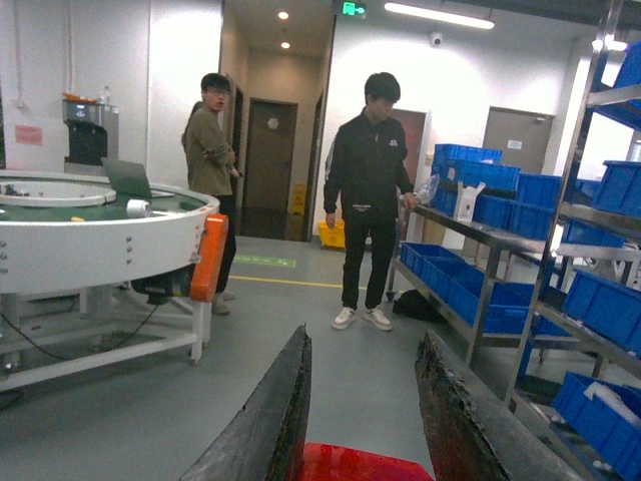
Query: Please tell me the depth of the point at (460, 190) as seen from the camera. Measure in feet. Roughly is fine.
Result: 8
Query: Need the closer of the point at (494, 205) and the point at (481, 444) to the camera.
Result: point at (481, 444)
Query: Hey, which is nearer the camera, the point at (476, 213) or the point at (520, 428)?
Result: point at (520, 428)
